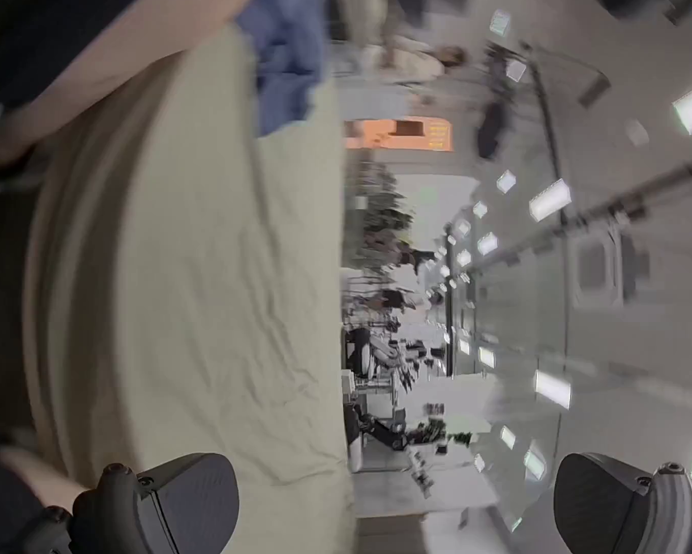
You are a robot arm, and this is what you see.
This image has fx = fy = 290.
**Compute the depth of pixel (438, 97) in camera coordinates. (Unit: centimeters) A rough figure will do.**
It's about 689cm away.

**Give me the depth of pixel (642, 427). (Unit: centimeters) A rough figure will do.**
The camera is 263cm from pixel (642, 427).

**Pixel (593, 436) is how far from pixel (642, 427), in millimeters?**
roughly 1667mm

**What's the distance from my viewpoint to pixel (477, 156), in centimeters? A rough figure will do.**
Pixel (477, 156) sits about 714cm away.

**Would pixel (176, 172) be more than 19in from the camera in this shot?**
no

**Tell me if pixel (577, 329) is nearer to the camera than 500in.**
yes

